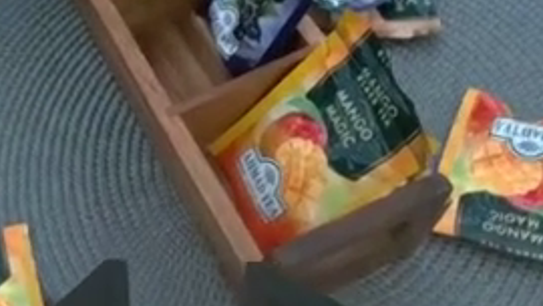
Question: The tray at pixel <155, 13> is how far from the camera?
Answer: I'd say 32 centimetres.

Question: Point <188, 39> is how far from the camera?
Answer: I'd say 33 centimetres.

Question: Point <467, 220> is how far from the camera?
Answer: I'd say 30 centimetres.

